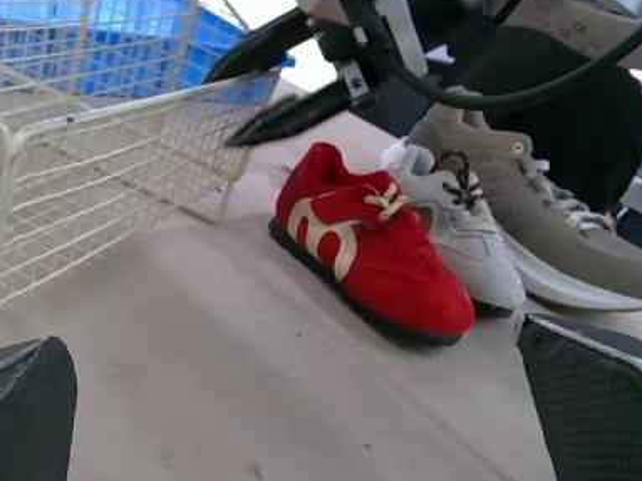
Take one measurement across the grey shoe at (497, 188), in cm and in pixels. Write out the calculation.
Physical size ≈ 21.9 cm
Opposite edges: (420, 120), (636, 309)
Size in pixels = √((636 − 420)² + (309 − 120)²) = 287 px
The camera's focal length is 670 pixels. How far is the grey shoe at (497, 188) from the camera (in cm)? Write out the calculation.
Depth = focal length × physical size ÷ size in pixels = 670 × 21.9 ÷ 287 = 51.1 cm
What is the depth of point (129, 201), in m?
0.401
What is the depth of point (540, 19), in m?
0.330
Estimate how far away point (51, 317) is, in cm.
30.4
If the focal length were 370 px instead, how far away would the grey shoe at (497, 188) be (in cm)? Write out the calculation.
Depth = focal length × physical size ÷ size in pixels = 370 × 21.9 ÷ 287 = 28.2 cm
